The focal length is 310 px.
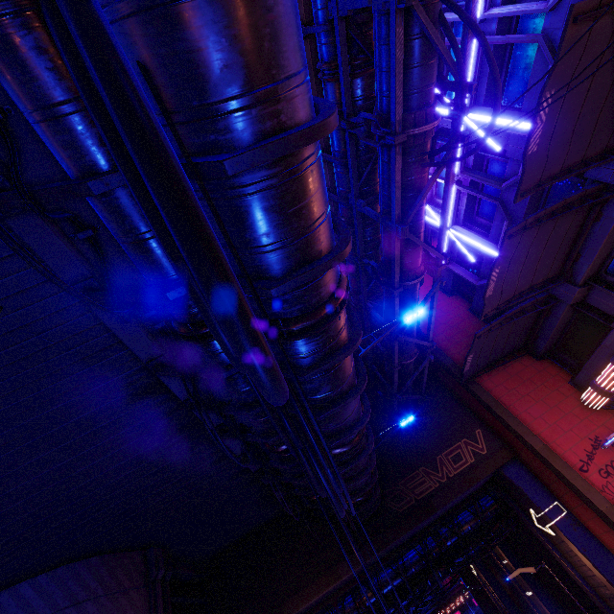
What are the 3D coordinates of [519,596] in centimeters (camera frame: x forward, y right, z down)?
(2178, 1508, 2052)

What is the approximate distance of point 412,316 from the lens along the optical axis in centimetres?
1005

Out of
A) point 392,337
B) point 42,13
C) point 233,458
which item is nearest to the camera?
point 42,13

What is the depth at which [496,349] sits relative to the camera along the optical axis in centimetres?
1498

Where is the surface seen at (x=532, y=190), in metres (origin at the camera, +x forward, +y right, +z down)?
(8.49, 6.25, -3.22)

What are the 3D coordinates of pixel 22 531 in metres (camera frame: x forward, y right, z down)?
(7.59, -7.03, 5.54)

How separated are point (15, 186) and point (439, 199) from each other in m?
18.9

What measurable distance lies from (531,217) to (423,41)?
6122 millimetres

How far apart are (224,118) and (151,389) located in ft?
19.8

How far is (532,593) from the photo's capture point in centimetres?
1773

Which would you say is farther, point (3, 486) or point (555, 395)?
point (555, 395)

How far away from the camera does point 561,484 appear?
505 inches

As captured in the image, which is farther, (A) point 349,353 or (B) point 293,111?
(A) point 349,353

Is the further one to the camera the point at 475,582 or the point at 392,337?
the point at 475,582

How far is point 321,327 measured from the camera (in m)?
4.64

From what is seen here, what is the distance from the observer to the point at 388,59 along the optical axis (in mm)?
6871

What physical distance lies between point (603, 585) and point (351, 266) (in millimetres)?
16261

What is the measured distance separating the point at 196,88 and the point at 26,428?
23.2 ft

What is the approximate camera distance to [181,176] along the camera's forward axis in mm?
1535

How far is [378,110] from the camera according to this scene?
7.97 metres

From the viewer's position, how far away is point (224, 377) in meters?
5.53

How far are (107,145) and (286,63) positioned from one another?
1635mm

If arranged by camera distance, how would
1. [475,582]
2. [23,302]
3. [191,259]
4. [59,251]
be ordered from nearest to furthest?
1. [191,259]
2. [59,251]
3. [23,302]
4. [475,582]
